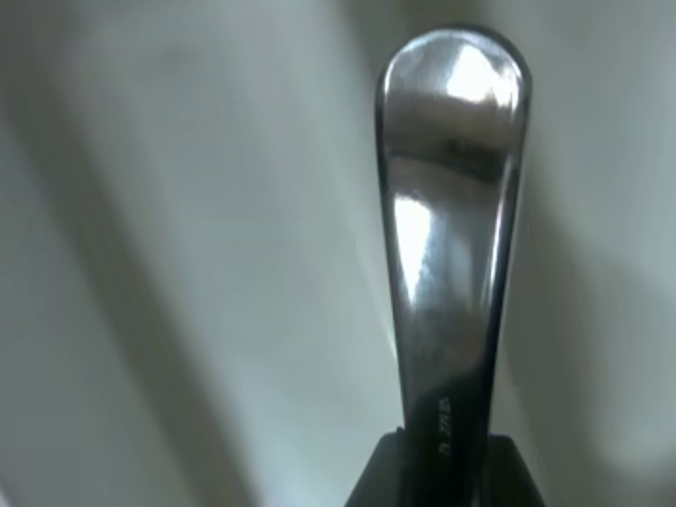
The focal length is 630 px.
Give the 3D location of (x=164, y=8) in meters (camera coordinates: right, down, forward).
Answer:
(-0.042, -0.061, 0.163)

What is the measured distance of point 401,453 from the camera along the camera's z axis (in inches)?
3.33

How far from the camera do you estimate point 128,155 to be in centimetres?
17.3

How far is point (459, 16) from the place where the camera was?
0.154 meters

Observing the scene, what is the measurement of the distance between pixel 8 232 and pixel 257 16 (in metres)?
0.088

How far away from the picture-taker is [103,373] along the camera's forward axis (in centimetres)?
19.2

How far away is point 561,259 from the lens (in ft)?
0.558

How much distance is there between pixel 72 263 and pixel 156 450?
0.061 m

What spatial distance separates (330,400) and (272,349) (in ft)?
0.076

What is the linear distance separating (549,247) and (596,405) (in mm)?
54

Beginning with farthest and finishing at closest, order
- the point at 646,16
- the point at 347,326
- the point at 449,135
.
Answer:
the point at 347,326
the point at 646,16
the point at 449,135

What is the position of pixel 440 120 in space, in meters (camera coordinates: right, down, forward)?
(0.013, -0.016, 0.075)

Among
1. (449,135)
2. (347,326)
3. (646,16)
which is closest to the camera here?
(449,135)

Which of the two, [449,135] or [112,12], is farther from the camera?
[112,12]

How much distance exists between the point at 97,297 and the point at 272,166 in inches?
2.41

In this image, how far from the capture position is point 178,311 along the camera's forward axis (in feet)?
0.607

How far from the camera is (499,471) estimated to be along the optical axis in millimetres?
77

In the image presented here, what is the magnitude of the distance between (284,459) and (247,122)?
3.99 inches

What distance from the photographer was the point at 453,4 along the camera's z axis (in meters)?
0.153

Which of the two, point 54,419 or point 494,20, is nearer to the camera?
point 494,20

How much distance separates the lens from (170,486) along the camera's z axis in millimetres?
202

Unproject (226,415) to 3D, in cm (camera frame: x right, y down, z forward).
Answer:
(-3.2, 4.8, 19.4)
